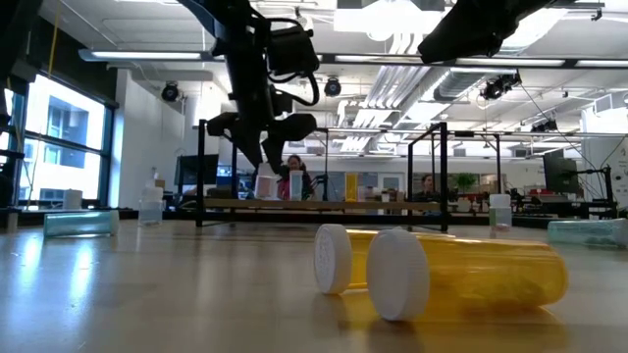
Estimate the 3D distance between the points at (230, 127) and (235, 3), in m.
0.185
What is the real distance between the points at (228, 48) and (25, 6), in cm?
25.1
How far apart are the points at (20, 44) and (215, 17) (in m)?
0.252
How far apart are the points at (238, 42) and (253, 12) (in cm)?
4.8
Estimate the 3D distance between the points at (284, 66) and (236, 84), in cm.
7.6
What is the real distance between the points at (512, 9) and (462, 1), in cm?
5.7
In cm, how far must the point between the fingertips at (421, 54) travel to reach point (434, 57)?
2.2
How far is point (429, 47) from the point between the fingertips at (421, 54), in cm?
2.6
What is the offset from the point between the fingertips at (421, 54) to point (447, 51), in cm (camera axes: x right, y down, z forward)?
3.5, -0.6, 0.6
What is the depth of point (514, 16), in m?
0.337
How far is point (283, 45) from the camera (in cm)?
47.7
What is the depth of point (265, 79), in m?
0.488
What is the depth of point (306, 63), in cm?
49.9
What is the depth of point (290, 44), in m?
0.481
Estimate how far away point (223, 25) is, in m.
0.456
